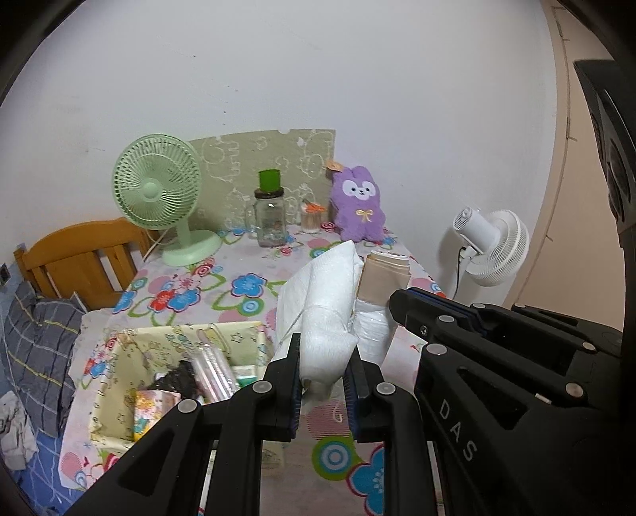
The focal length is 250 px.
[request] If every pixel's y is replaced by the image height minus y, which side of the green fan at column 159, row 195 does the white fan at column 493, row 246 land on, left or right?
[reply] right
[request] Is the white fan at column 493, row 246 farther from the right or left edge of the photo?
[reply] left
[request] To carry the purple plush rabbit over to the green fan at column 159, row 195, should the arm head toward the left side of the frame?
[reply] yes
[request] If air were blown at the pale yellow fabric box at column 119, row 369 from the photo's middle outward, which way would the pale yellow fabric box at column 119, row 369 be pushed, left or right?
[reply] left
